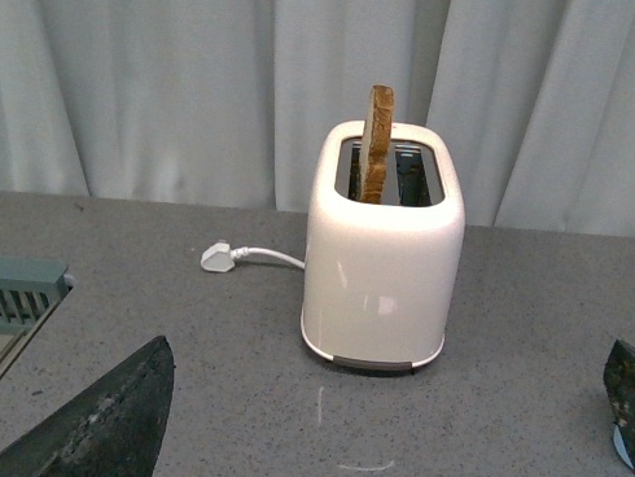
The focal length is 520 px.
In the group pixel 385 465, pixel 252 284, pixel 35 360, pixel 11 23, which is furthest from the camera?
pixel 11 23

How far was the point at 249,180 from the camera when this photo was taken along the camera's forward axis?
73.7 centimetres

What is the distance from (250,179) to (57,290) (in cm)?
28.6

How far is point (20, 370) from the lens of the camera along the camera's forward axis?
0.472 metres

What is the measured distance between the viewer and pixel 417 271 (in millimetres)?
408

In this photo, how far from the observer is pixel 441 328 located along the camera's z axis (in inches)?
18.23

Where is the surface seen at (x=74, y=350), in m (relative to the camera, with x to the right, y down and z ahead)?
(-0.232, 0.107, 0.496)

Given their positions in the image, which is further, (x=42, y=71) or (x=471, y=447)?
(x=42, y=71)

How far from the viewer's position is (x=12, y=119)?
2.330 ft

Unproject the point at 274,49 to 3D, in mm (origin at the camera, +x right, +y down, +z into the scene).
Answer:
(-52, -226, 633)

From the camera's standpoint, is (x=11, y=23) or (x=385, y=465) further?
(x=11, y=23)

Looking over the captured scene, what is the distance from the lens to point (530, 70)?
2.033ft

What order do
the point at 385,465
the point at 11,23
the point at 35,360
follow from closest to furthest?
1. the point at 385,465
2. the point at 35,360
3. the point at 11,23

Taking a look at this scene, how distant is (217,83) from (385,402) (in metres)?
0.446

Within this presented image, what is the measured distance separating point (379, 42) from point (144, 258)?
38.1 cm

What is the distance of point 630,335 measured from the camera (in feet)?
1.748

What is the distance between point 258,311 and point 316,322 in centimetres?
11.0

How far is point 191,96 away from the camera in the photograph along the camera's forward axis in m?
0.681

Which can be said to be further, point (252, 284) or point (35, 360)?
point (252, 284)

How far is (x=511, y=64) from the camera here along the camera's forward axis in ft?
2.025

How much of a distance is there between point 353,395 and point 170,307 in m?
0.223

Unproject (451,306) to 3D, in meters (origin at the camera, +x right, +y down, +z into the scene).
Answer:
(0.149, 0.076, 0.567)

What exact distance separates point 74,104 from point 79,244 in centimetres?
19.5
